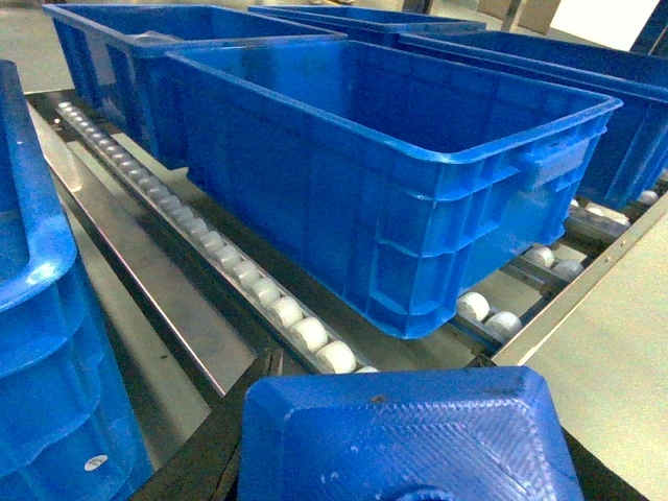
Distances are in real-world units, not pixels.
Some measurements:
[INFO] pixel column 271, row 230 → pixel column 56, row 477 length: 303 mm
[INFO] pixel column 56, row 477 distance from lens: 197 mm
[INFO] depth at pixel column 578, row 130: 395 mm
[INFO] estimated 3D distance, pixel column 525, row 330 to pixel column 578, row 130: 196 mm
[INFO] pixel column 271, row 230 depth: 462 mm
[INFO] depth of pixel column 525, row 330: 385 mm
